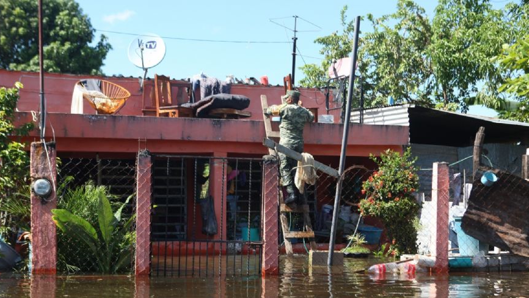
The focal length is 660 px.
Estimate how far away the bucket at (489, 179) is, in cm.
1013.3
